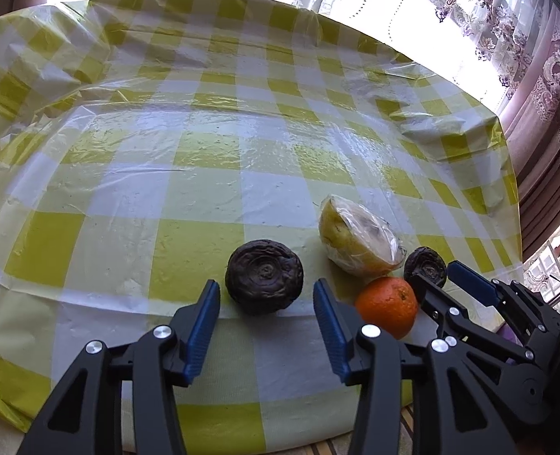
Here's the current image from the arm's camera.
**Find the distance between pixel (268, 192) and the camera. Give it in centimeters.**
18.8

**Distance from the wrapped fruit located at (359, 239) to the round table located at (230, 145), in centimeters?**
15.0

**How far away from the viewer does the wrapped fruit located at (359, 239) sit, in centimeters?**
12.8

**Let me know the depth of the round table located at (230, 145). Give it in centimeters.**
21.4

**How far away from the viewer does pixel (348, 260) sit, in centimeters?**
13.2

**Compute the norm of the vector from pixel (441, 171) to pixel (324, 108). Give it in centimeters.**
24.3

